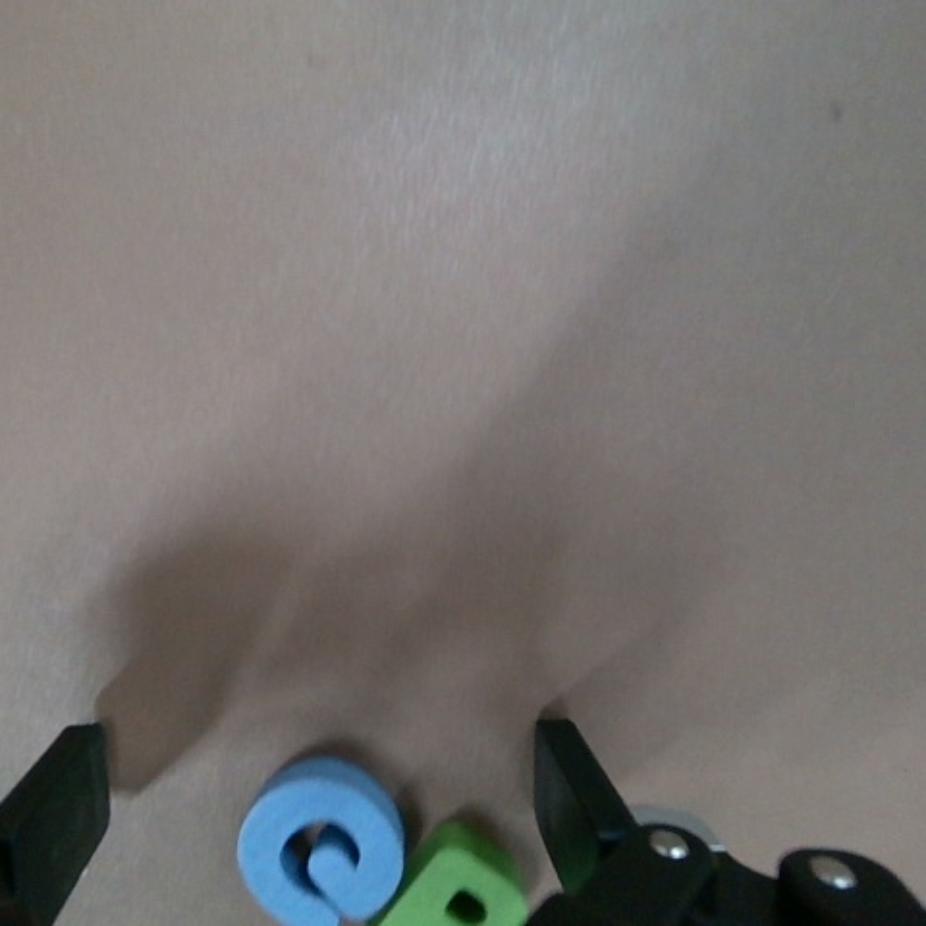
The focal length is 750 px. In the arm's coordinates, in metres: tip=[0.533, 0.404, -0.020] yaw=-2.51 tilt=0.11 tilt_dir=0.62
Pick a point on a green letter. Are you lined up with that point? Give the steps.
Green letter: at (456, 884)
Going straight down, the gripper lands at: (319, 737)
Offset right in the picture ≈ 0.030 m
Offset up in the picture ≈ -0.020 m
Picture right, in the arm's axes = (cos(yaw), sin(yaw)) = (cos(-2.51), sin(-2.51)) = (-0.807, -0.590)
Picture up, in the arm's axes = (-sin(yaw), cos(yaw)) = (0.590, -0.807)
Move = offset right * picture right + offset up * picture up = 0.030 * (-0.807, -0.590) + (-0.020) * (0.590, -0.807) = (-0.036, -0.002) m
Goal = tip + move = (0.533, 0.404) + (-0.036, -0.002) = (0.497, 0.402) m
Distance to move = sqrt((-0.036)^2 + (-0.002)^2) = 0.036 m
Lined up (within 0.02 m)? 0.036 >= 0.02, so no
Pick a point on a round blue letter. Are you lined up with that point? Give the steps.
Round blue letter: at (325, 849)
Going straight down, the gripper lands at: (319, 737)
Offset right in the picture ≈ 0.005 m
Offset up in the picture ≈ -0.011 m
Picture right, in the arm's axes = (cos(yaw), sin(yaw)) = (cos(-2.51), sin(-2.51)) = (-0.807, -0.590)
Picture up, in the arm's axes = (-sin(yaw), cos(yaw)) = (0.590, -0.807)
Move = offset right * picture right + offset up * picture up = 0.005 * (-0.807, -0.590) + (-0.011) * (0.590, -0.807) = (-0.011, 0.006) m
Goal = tip + move = (0.533, 0.404) + (-0.011, 0.006) = (0.522, 0.410) m
Distance to move = sqrt((-0.011)^2 + 0.006^2) = 0.013 m
Lined up (within 0.02 m)? 0.013 < 0.02, so yes
